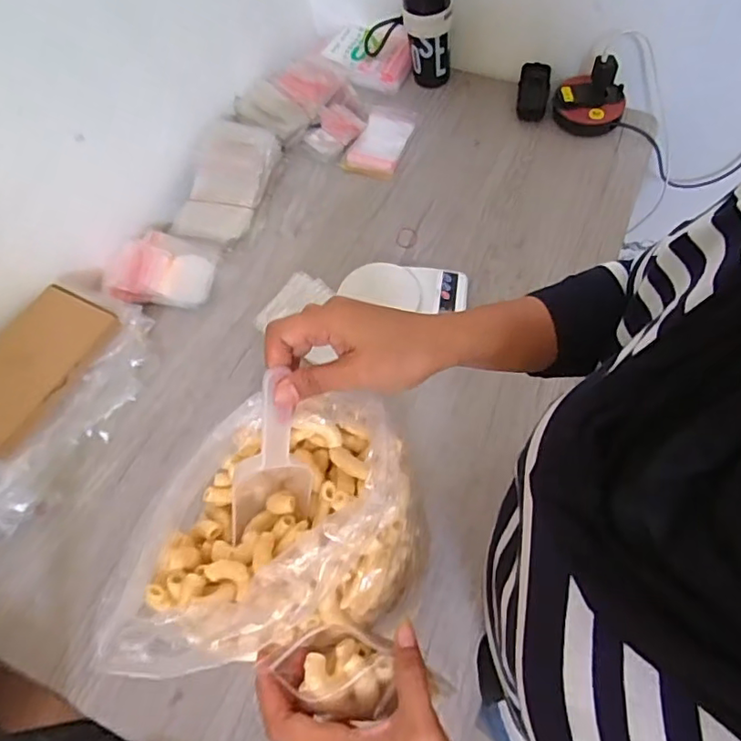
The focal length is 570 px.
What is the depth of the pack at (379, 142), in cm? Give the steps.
Edges: (395, 110), (363, 174)
Actual size ≈ 12.3 cm
Size in the image = √((395 − 363)² + (174 − 110)²) = 72 px
Depth = focal length × actual size ÷ size in the image = 570 × 12.3 ÷ 72 = 97.4 cm
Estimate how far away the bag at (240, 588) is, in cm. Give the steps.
Edges: (119, 565), (420, 563)
Actual size ≈ 21.7 cm
Size in the image = √((420 − 119)² + (565 − 563)²) = 301 px
Depth = focal length × actual size ÷ size in the image = 570 × 21.7 ÷ 301 = 41.1 cm
